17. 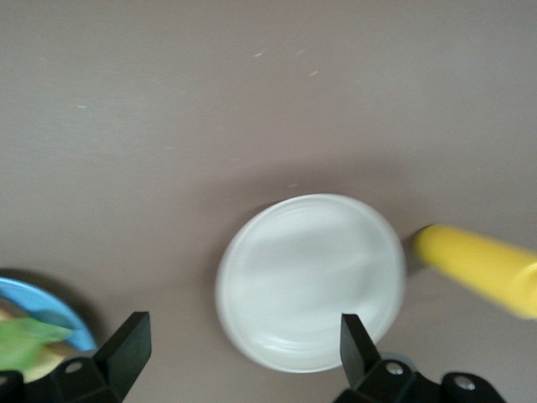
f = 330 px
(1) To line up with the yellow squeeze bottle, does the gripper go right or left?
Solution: right
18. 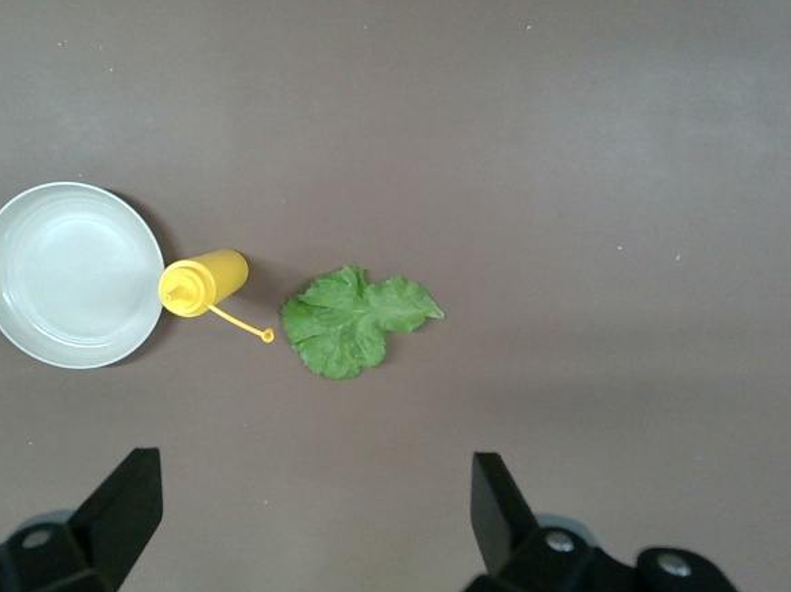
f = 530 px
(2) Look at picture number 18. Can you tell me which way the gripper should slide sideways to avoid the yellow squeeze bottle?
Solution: right
